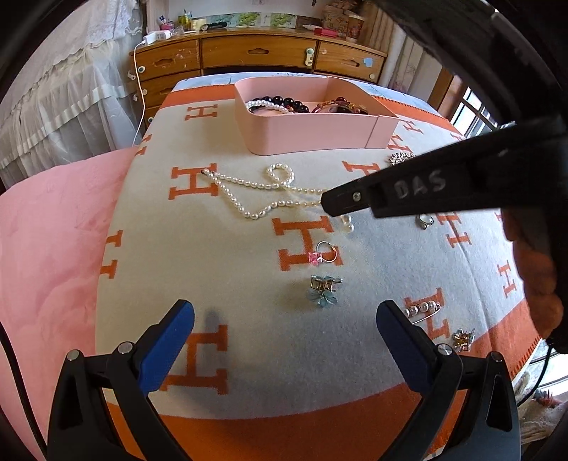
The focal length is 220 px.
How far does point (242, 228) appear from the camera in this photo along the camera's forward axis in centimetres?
16.2

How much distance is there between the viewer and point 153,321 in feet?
0.393

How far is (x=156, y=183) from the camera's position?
179mm

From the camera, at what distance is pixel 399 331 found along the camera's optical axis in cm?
8.1

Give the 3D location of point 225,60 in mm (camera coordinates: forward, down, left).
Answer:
(677, -774, 246)

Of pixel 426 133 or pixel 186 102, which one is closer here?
pixel 186 102

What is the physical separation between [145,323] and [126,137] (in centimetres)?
115.3

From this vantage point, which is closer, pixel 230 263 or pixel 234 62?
pixel 230 263

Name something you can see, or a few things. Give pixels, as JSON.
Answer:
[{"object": "pink-stone ring", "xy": [323, 254]}]

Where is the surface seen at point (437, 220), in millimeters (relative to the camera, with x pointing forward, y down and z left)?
(190, -22, -165)

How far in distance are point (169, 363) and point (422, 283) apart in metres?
0.183

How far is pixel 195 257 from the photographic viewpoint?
0.146m

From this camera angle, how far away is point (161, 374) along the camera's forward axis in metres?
0.069

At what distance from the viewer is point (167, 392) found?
0.098m

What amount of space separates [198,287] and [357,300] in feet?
0.356

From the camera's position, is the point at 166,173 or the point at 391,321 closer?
the point at 391,321

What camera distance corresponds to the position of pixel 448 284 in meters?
0.152

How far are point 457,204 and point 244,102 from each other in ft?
0.672
